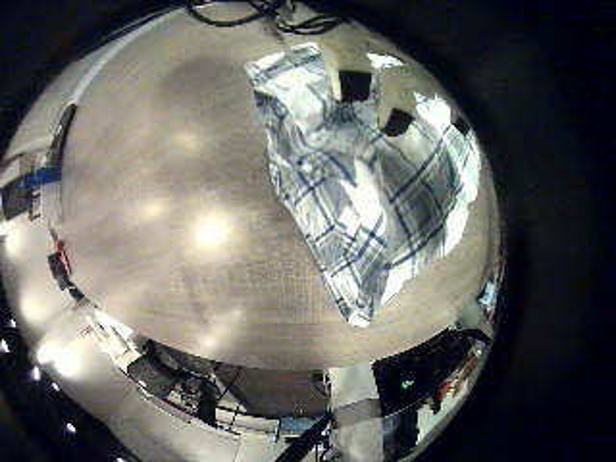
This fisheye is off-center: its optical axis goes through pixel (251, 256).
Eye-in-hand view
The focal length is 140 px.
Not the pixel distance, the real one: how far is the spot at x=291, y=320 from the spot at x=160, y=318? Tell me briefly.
My estimate is 20.4 centimetres.
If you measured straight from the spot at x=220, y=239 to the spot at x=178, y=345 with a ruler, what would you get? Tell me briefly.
About 23.2 centimetres, straight-line.
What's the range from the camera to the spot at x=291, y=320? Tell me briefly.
Roughly 13.7 centimetres from the viewpoint.
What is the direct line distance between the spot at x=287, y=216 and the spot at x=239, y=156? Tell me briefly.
I get 5.9 centimetres.
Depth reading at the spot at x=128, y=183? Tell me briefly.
Estimated at 12.9 centimetres.
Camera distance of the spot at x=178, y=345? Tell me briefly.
About 22.2 centimetres.
